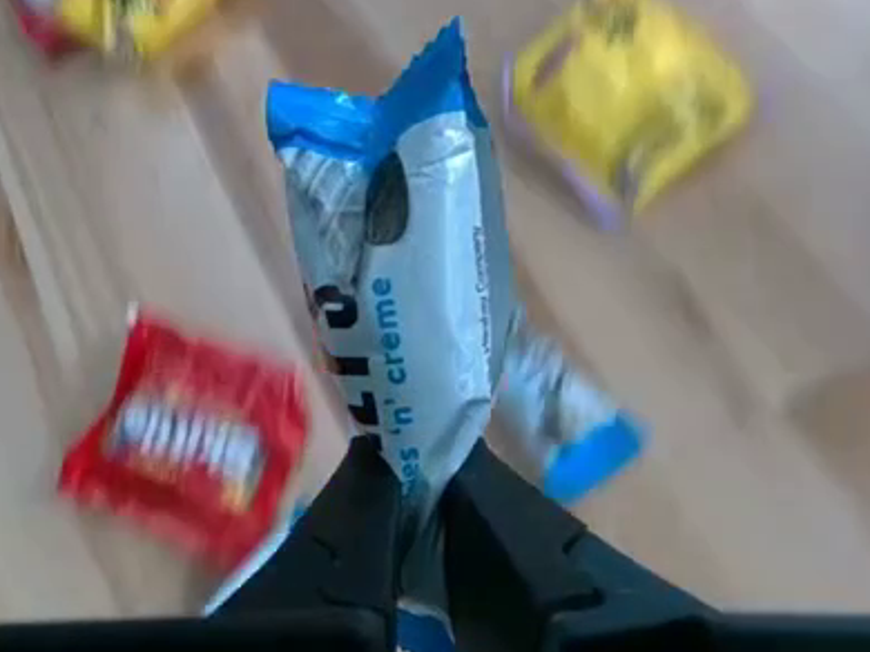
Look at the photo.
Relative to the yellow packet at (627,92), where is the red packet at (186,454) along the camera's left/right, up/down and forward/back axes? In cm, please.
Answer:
left by 15.7, down by 13.0 and back by 1.2
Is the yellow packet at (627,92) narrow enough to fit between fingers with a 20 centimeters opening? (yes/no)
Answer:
yes
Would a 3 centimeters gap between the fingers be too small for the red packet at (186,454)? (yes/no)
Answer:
yes
